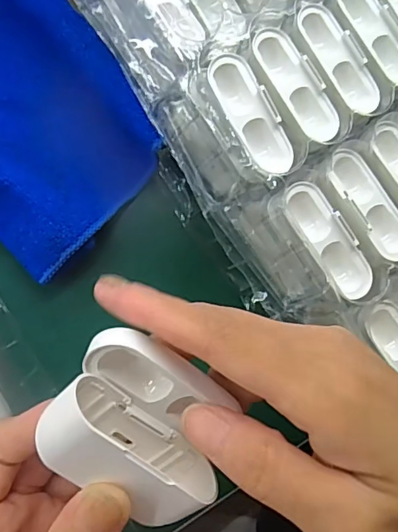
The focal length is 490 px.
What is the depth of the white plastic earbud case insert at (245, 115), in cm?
25.1
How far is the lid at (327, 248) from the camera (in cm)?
25.2
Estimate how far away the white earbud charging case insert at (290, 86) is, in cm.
25.9
